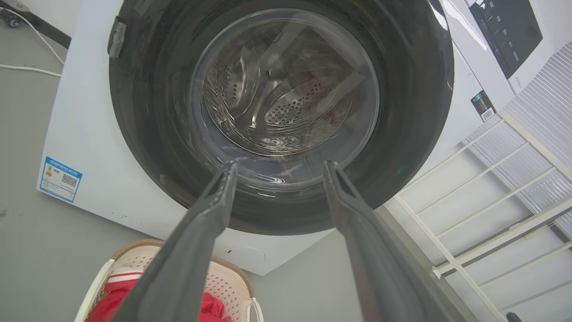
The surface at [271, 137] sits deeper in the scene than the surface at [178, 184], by 6.2 centimetres.
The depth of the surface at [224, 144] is 43.0 centimetres.
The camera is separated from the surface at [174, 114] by 34.8 centimetres.
